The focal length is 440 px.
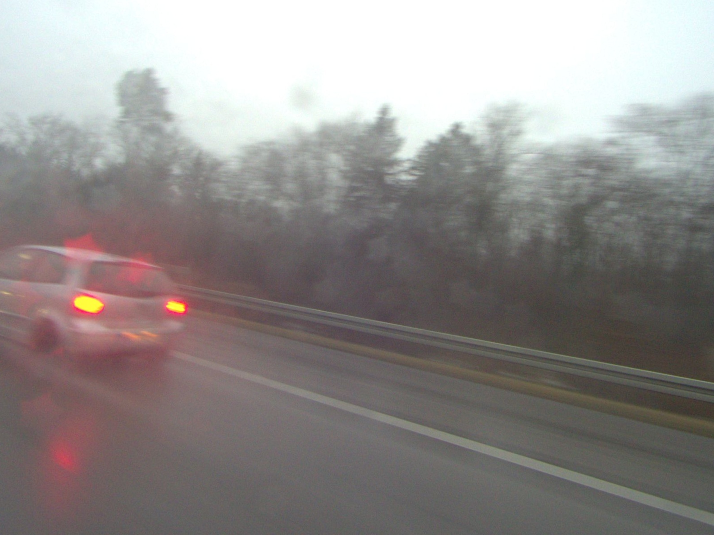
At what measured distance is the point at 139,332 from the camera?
14.3ft

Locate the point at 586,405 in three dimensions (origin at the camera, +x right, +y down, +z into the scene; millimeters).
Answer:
(3989, 2322, 7844)

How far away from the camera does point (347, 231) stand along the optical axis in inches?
1139

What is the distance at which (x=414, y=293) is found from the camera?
14.2 m

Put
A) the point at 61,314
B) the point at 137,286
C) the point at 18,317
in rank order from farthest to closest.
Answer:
the point at 18,317
the point at 61,314
the point at 137,286

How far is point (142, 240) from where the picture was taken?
4.47m

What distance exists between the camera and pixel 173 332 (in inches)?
179

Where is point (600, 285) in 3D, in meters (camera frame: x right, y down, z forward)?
(6.53, 0.48, 12.19)

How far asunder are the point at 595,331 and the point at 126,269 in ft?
37.0

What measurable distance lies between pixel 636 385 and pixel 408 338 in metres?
4.16

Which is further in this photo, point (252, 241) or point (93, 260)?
point (252, 241)

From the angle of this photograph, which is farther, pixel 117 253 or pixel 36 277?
pixel 36 277

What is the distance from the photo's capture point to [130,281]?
4.40m

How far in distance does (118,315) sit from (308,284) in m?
12.5

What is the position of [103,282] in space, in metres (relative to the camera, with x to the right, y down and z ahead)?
(-2.48, 0.14, 4.19)

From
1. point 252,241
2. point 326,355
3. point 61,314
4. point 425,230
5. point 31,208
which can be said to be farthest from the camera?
point 31,208

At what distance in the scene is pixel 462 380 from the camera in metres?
8.71

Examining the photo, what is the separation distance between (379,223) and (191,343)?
2397 cm

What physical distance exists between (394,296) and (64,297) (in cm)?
1079

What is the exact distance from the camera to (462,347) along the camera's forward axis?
9.15 metres

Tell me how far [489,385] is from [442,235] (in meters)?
18.2

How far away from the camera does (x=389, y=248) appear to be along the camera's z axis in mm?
28915

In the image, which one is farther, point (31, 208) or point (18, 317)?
point (31, 208)
